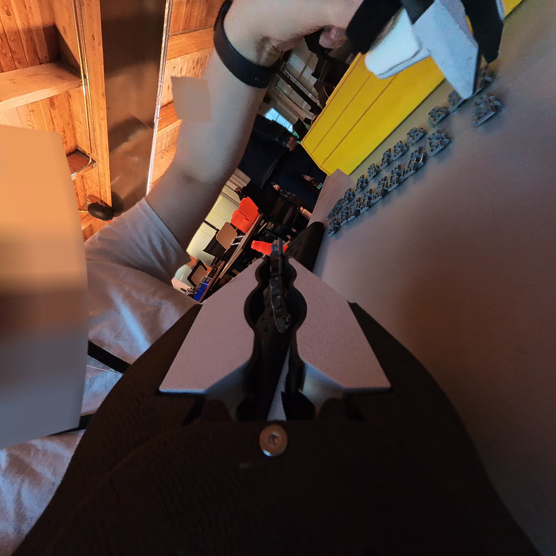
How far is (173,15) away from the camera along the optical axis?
11.867 feet

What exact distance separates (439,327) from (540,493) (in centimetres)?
6.4

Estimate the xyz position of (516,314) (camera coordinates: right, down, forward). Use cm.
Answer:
(9.6, 1.5, 9.4)

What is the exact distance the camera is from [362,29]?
0.557ft

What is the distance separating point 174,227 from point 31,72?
3.72m

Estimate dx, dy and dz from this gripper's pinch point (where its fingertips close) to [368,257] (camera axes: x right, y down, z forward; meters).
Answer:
(0.084, -0.006, 0.060)

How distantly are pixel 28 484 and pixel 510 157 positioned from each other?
48.3cm

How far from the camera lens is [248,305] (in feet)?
0.31

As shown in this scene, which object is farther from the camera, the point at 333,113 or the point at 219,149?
the point at 333,113

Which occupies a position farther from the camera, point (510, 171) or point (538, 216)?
point (510, 171)

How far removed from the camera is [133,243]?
0.39 meters

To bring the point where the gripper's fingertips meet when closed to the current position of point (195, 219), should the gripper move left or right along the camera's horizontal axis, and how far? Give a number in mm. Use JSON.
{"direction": "left", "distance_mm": 147}

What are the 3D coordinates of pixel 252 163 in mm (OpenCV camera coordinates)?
(-190, -851, 1734)

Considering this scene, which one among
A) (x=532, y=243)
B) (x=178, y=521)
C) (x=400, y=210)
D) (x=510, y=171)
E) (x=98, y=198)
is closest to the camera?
(x=178, y=521)

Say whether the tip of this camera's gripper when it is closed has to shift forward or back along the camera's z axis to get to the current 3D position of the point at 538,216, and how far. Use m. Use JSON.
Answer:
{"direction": "back", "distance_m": 0.046}

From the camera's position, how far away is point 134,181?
4.04 metres

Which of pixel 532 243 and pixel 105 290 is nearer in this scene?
pixel 532 243

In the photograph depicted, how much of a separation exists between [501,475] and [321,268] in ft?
0.75

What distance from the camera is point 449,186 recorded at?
0.564 feet

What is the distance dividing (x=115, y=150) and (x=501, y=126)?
4753 mm

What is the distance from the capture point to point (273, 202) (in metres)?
2.67

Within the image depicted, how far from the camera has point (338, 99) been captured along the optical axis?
1.080ft

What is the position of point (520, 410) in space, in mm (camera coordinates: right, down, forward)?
(81, 44, 78)

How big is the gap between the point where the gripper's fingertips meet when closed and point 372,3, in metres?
0.18

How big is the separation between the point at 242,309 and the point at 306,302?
2.6 cm

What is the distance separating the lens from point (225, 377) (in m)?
0.07

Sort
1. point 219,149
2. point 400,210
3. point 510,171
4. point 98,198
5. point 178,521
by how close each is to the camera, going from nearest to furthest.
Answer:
point 178,521
point 510,171
point 400,210
point 219,149
point 98,198
